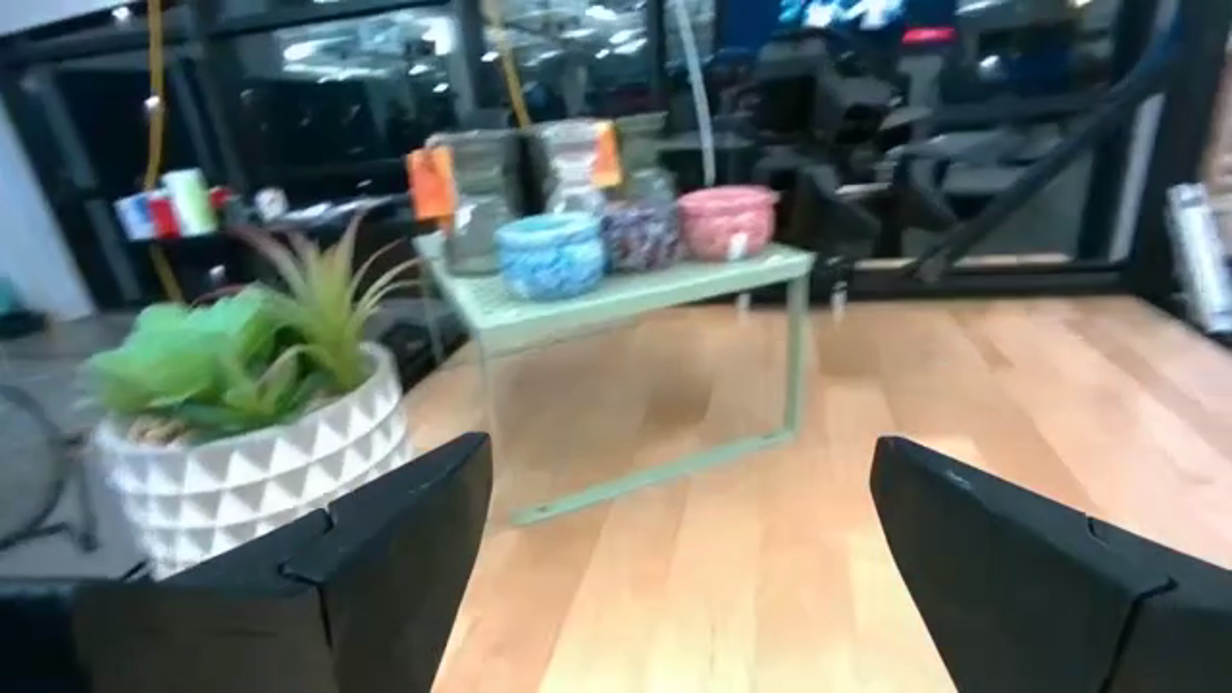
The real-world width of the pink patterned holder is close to fifty-eight millimetres.
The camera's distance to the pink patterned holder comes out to three hundred ninety-one millimetres.
